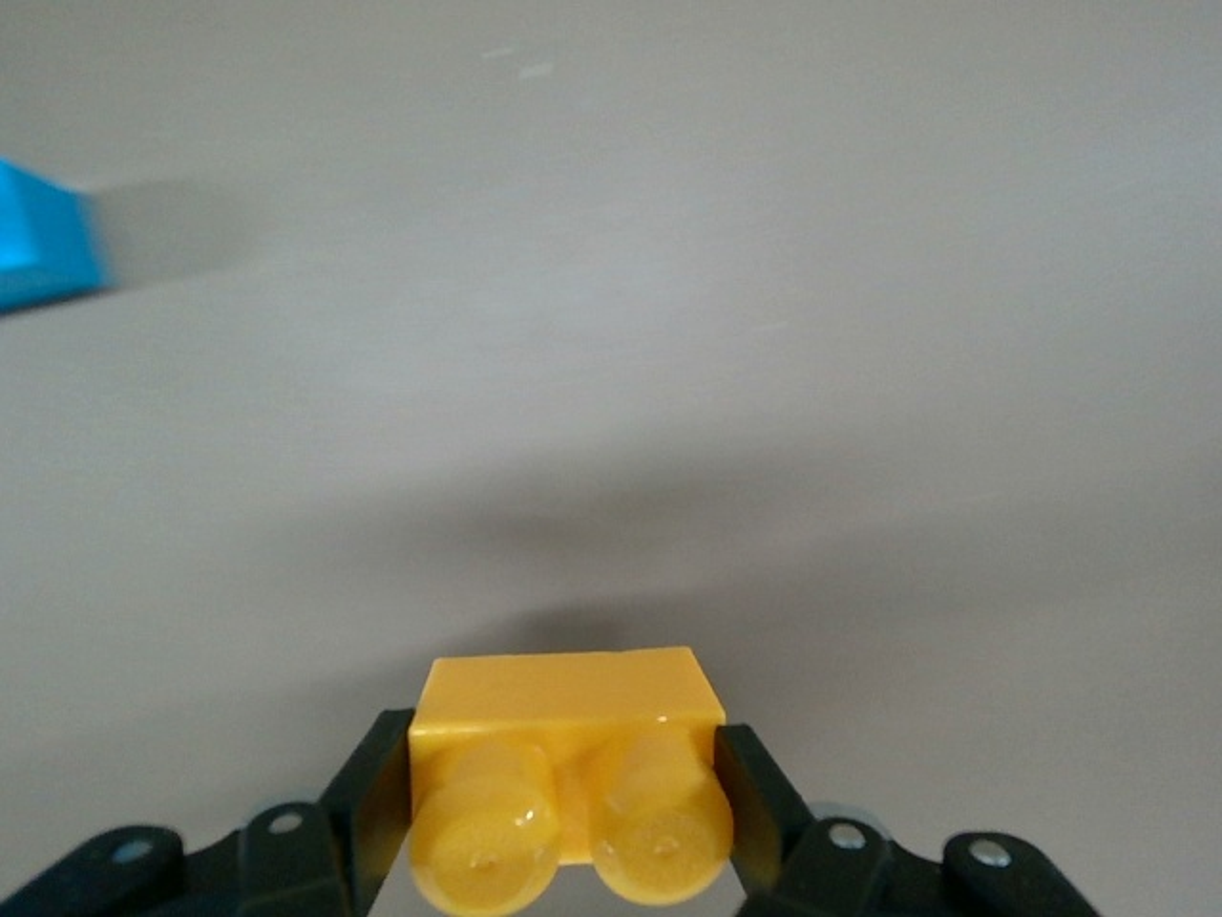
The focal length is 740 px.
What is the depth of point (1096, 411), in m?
0.282
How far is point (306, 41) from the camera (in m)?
0.247
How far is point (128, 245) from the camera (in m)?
0.248
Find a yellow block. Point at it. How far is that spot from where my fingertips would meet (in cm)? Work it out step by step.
Where the fingertips would meet: at (570, 746), depth ≈ 16.4 cm
Yellow block: at (554, 759), depth ≈ 14.0 cm
Forward = object depth − fingertip depth = 14.0 − 16.4 = -2.4 cm
Right of the fingertips ≈ -0.2 cm
Down from the fingertips ≈ -0.7 cm
Straight-line distance = √(forward² + right² + down²) = √((-2.4)² + (-0.2)² + (-0.7)²) = 2.5 cm
